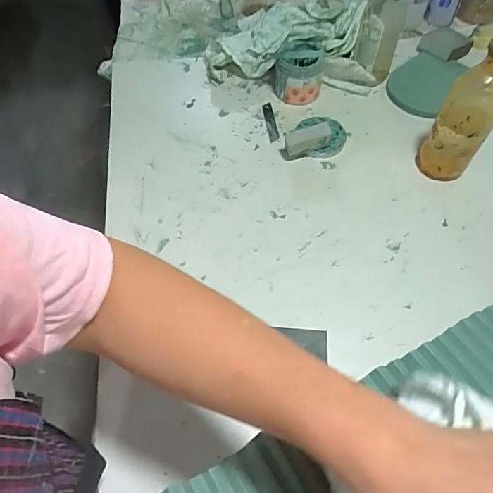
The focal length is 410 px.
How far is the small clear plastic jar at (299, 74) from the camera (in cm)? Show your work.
Edges: (299, 44), (299, 105)
Real size ≈ 10.4 cm
Size in pixels = 105 - 44 = 61 px
Depth = focal length × real size / size in pixels = 410 × 10.4 / 61 = 69.9 cm
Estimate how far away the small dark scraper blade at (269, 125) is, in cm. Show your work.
Edges: (265, 103), (275, 141)
Real size ≈ 6.6 cm
Size in pixels = √((275 - 265)² + (141 - 103)²) = 39 px
Depth = focal length × real size / size in pixels = 410 × 6.6 / 39 = 69.4 cm
